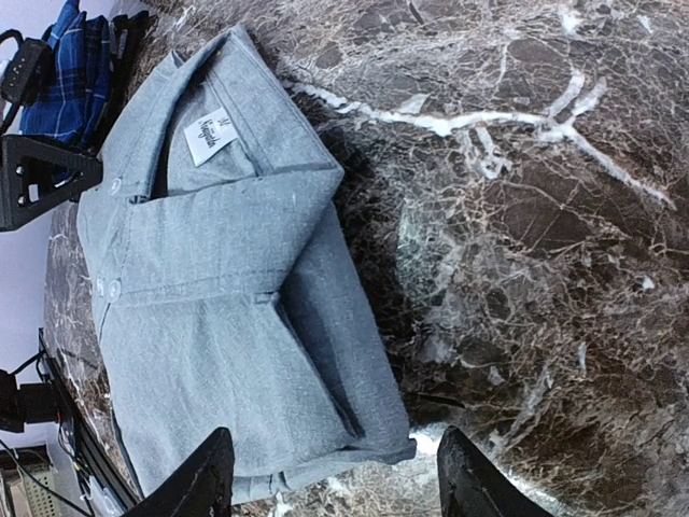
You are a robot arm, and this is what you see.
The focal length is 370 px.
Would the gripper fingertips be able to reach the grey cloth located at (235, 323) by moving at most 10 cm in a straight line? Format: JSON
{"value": true}

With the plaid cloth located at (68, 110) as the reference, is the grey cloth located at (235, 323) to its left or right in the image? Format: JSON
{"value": "right"}

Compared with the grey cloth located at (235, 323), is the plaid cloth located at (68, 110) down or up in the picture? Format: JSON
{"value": "up"}

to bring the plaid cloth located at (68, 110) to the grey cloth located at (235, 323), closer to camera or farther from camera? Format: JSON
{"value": "closer"}

